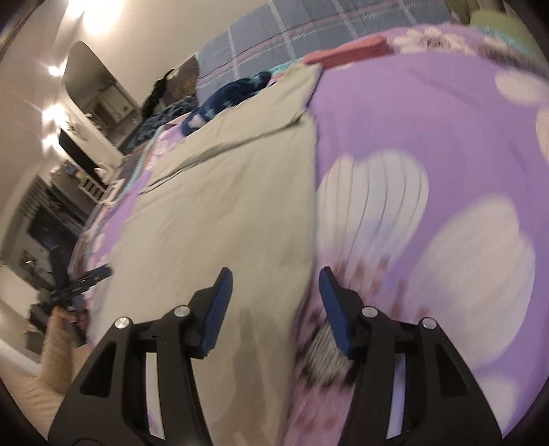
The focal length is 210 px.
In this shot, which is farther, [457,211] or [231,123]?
[231,123]

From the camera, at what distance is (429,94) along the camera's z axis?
0.425 ft

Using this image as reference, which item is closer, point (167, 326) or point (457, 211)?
point (167, 326)

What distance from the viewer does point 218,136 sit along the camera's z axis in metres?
0.373

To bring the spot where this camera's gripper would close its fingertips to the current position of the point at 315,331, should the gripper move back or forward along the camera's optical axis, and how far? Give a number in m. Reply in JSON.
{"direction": "back", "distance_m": 0.029}

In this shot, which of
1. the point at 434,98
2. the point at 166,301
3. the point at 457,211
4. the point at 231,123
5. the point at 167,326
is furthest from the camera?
the point at 231,123

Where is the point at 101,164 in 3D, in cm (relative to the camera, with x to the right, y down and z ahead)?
(-279.1, -86.1, 245.6)

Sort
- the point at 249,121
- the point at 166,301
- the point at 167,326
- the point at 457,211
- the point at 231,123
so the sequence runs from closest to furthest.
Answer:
the point at 167,326 < the point at 457,211 < the point at 166,301 < the point at 249,121 < the point at 231,123

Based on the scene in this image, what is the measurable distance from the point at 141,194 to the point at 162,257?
0.327 meters

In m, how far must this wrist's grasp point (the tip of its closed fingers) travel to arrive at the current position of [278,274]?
0.006

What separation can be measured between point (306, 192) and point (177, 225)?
0.577 feet

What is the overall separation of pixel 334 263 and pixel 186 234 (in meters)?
0.174

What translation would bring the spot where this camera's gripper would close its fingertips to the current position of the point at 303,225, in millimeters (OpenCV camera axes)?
(18, -31, 15)

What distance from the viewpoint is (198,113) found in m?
0.591

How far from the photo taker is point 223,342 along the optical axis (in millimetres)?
122

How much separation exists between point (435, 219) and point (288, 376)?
0.387 ft

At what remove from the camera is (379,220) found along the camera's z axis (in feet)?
0.374

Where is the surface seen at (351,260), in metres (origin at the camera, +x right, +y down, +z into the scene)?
(0.042, 0.024, 0.112)

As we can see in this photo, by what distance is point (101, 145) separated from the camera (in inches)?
87.14

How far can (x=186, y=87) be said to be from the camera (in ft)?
3.811

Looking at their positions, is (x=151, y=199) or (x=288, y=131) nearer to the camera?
(x=288, y=131)

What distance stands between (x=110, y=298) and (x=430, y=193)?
1.443 ft

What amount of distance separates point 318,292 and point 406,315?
52mm

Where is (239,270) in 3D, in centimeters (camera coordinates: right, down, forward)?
(-2.7, 3.9, 15.5)

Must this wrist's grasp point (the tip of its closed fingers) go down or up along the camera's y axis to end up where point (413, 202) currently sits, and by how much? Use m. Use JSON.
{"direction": "up", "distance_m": 0.045}

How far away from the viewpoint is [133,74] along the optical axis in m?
1.288

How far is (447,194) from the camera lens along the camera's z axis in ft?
0.302
